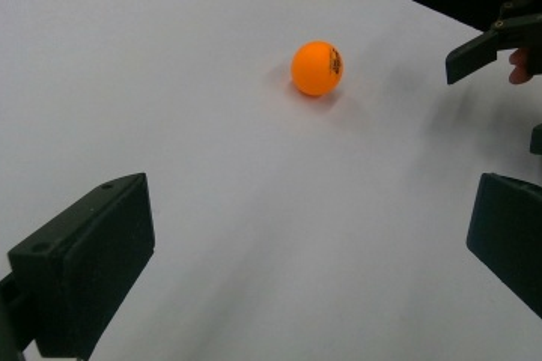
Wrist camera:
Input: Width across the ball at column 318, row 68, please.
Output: Close to 3.8 cm.
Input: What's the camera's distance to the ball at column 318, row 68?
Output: Looks like 23.7 cm.
